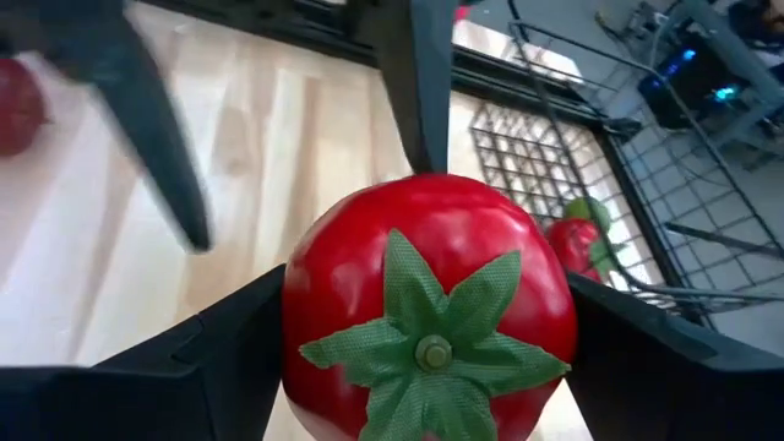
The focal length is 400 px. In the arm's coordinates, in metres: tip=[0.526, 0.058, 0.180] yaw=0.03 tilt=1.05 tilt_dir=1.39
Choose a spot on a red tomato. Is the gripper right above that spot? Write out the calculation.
Red tomato: pixel (461, 222)
Spot straight below the gripper: (429, 286)
Gap right in the image ≈ -0.010 m, after correcting for the viewing angle (in raw pixels, the point is right of the landing spot)
Gap up in the image ≈ -0.006 m, after correcting for the viewing angle (in raw pixels, the point is above the landing spot)
Image right, in the arm's axes = (cos(yaw), sin(yaw)) = (cos(0.03), sin(0.03)) = (1.000, 0.030)
Image up, in the arm's axes = (-sin(yaw), cos(yaw)) = (-0.030, 1.000)
Move = gap right · image right + gap up · image up = -0.010 · (1.000, 0.030) + (-0.006) · (-0.030, 1.000) = (-0.010, -0.006) m
Goal = tip + move = (0.526, 0.058) + (-0.010, -0.006) = (0.516, 0.052) m
Distance to move = √((-0.010)² + (-0.006)²) = 0.012 m
Lined up (within 0.02 m)? 0.012 < 0.02, so yes
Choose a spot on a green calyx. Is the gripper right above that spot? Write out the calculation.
Green calyx: pixel (431, 357)
Spot straight below the gripper: (429, 286)
Gap right in the image ≈ -0.013 m
Gap up in the image ≈ -0.029 m
Image right, in the arm's axes = (cos(yaw), sin(yaw)) = (cos(0.03), sin(0.03)) = (1.000, 0.030)
Image up, in the arm's axes = (-sin(yaw), cos(yaw)) = (-0.030, 1.000)
Move = gap right · image right + gap up · image up = -0.013 · (1.000, 0.030) + (-0.029) · (-0.030, 1.000) = (-0.012, -0.029) m
Goal = tip + move = (0.526, 0.058) + (-0.012, -0.029) = (0.514, 0.029) m
Distance to move = √((-0.012)² + (-0.029)²) = 0.031 m
Lined up (within 0.02 m)? 0.031 ≥ 0.02, so no
